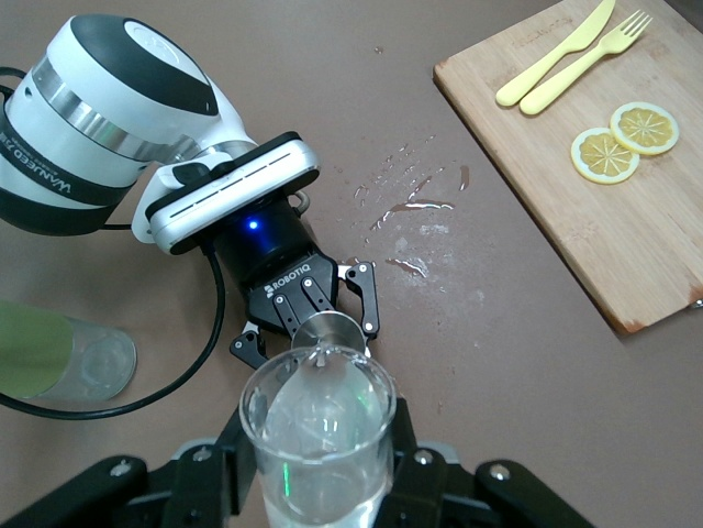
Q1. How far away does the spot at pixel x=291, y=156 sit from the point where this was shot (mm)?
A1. The spot at pixel x=291, y=156 is at a depth of 249 mm.

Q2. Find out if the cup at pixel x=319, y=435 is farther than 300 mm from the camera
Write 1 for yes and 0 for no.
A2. 0

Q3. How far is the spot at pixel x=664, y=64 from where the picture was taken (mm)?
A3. As far as I can tell, the spot at pixel x=664, y=64 is 416 mm from the camera.

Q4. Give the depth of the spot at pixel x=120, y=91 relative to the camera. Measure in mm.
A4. The z-distance from the camera to the spot at pixel x=120, y=91 is 228 mm.

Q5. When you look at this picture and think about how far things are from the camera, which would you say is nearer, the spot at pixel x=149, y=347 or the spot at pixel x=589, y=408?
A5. From the camera's viewpoint, the closer of the spot at pixel x=149, y=347 and the spot at pixel x=589, y=408 is the spot at pixel x=589, y=408.

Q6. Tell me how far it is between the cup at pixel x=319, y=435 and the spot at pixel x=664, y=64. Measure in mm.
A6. The segment joining the cup at pixel x=319, y=435 and the spot at pixel x=664, y=64 has a length of 489 mm.

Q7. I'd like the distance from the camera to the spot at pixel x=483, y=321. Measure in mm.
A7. The z-distance from the camera to the spot at pixel x=483, y=321 is 383 mm.

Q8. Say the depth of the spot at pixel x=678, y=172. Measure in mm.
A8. The z-distance from the camera to the spot at pixel x=678, y=172 is 379 mm.

